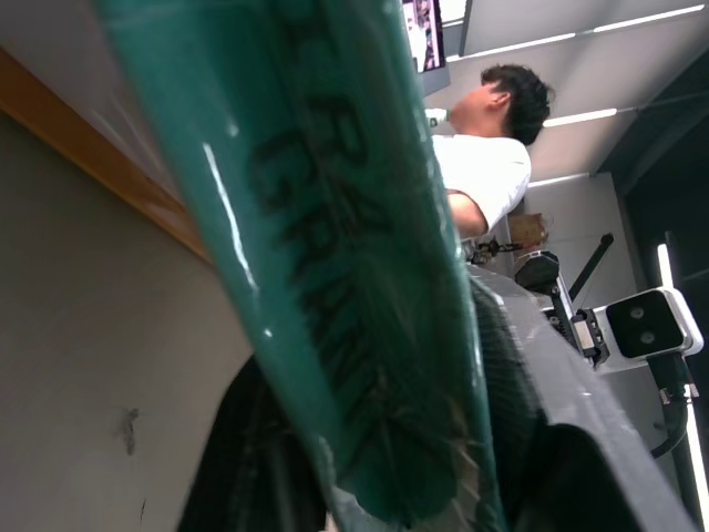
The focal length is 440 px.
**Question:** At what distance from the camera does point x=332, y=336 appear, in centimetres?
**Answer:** Roughly 6.3 cm from the viewpoint.

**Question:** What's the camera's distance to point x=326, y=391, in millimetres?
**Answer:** Point x=326, y=391 sits about 63 mm away.

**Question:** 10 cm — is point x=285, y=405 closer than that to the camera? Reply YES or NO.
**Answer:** YES.

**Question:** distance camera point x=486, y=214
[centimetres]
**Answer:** Close to 93.7 cm.

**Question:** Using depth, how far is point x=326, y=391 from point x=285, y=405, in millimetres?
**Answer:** ~6 mm

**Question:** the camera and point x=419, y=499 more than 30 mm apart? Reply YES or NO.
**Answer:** YES.

